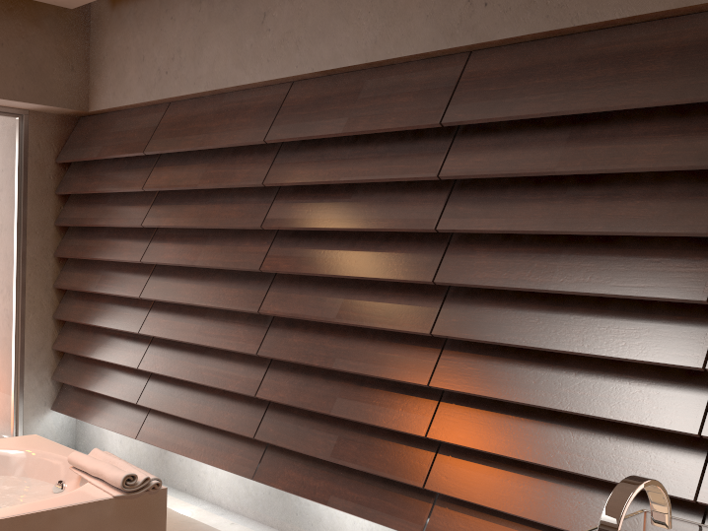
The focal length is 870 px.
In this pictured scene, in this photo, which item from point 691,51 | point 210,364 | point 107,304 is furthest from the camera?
point 107,304

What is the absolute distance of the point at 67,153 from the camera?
203 inches

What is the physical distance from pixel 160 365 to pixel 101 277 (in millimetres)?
792

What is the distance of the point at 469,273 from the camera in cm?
310

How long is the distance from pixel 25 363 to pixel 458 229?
317cm

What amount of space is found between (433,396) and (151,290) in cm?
187

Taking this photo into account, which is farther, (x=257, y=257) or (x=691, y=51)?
(x=257, y=257)

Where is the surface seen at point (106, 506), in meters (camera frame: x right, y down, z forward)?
(-0.72, 0.70, 2.49)

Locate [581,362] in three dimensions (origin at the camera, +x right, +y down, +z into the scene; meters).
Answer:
(0.73, 0.31, 2.86)

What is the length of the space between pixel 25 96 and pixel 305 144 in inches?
76.8

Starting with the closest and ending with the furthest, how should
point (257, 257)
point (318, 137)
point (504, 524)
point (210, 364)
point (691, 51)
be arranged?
point (691, 51) < point (504, 524) < point (318, 137) < point (257, 257) < point (210, 364)

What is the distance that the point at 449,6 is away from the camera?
3256 mm

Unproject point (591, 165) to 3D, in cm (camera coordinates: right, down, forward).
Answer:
(73, -31, 277)

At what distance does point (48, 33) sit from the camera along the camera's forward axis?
16.1 feet

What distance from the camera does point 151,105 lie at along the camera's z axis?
4779 mm

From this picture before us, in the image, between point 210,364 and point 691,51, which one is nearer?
point 691,51

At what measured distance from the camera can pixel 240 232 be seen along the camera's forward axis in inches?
162

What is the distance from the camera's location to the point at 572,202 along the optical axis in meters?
2.86

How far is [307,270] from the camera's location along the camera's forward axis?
3659 mm

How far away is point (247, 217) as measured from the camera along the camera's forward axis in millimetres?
3972

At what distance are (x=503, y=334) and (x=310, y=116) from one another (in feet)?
4.37

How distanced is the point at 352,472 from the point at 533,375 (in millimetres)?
991

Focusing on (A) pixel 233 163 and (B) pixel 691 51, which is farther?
(A) pixel 233 163
